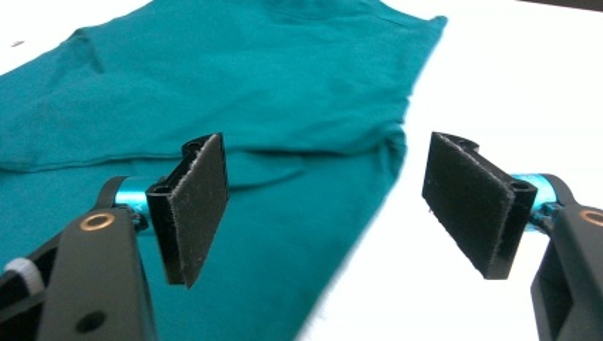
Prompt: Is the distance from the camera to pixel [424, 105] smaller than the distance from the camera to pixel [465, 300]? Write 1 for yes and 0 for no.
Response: 0

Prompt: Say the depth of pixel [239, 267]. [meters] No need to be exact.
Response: That's 0.16 m.

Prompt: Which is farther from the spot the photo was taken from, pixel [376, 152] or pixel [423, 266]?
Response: Pixel [376, 152].

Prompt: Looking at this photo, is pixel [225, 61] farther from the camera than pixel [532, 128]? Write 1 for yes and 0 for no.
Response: 1

